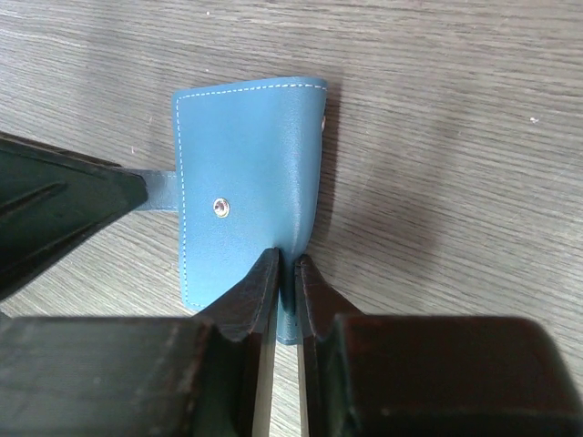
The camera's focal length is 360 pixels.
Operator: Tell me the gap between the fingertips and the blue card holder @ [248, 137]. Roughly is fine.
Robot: 2 inches.
